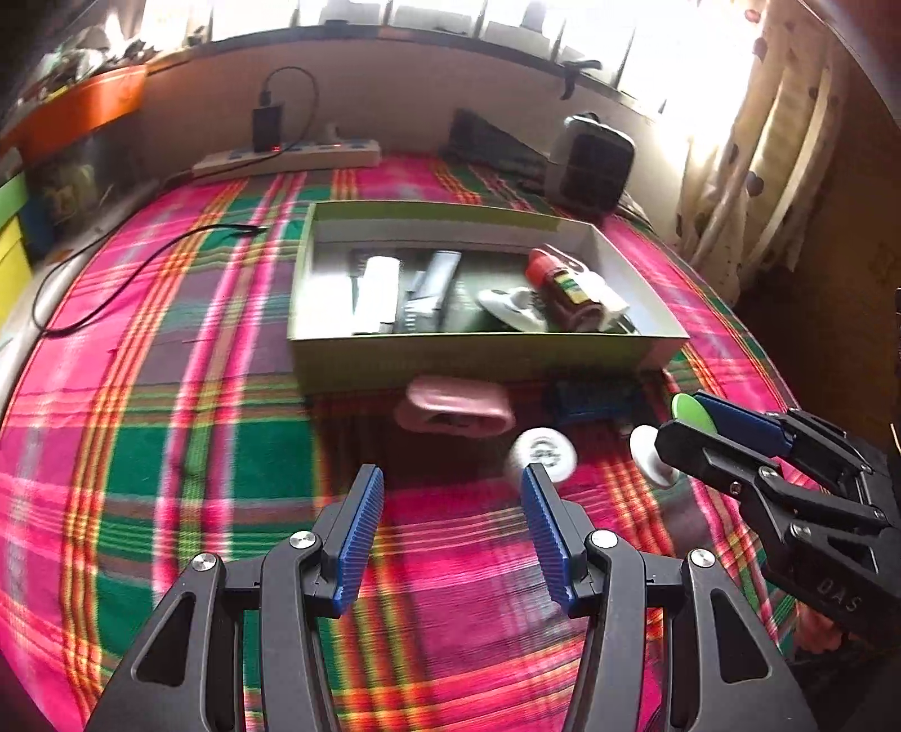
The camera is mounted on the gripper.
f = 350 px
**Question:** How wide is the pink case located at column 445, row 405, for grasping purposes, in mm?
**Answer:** Approximately 24 mm.

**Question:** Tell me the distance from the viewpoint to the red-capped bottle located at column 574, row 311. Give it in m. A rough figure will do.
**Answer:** Approximately 0.20 m.

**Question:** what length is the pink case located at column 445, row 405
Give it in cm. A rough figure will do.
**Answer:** Approximately 5 cm.

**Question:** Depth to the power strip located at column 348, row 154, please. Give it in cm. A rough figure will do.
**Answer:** Approximately 36 cm.

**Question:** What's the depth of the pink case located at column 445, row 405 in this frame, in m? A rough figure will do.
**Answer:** Approximately 0.14 m.

